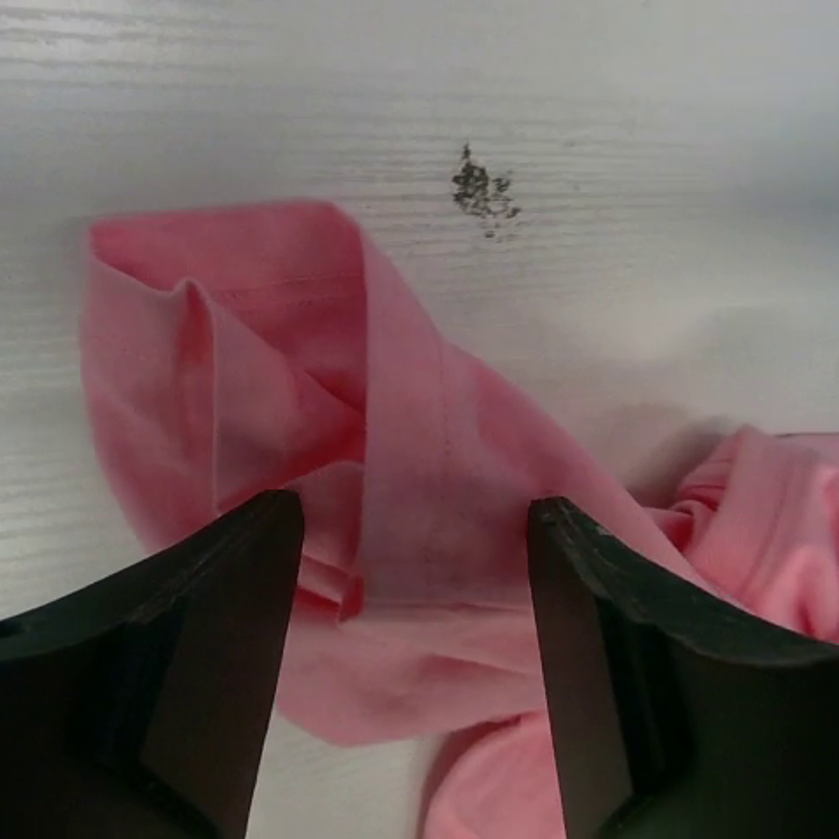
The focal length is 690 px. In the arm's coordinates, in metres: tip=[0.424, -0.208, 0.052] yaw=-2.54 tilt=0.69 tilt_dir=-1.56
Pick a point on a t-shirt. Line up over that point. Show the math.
T-shirt: pixel (236, 367)
Spot straight below the gripper: (411, 507)
Offset right in the picture ≈ -0.033 m
Offset up in the picture ≈ 0.032 m
Picture right, in the arm's axes = (cos(yaw), sin(yaw)) = (cos(-2.54), sin(-2.54)) = (-0.824, -0.566)
Picture up, in the arm's axes = (-sin(yaw), cos(yaw)) = (0.566, -0.824)
Move = offset right * picture right + offset up * picture up = -0.033 * (-0.824, -0.566) + 0.032 * (0.566, -0.824) = (0.045, -0.008) m
New position = tip + move = (0.424, -0.208) + (0.045, -0.008) = (0.469, -0.216) m
Length of the move = sqrt(0.045^2 + (-0.008)^2) = 0.046 m
Lined up before moving (within 0.02 m)? 0.046 >= 0.02, so no
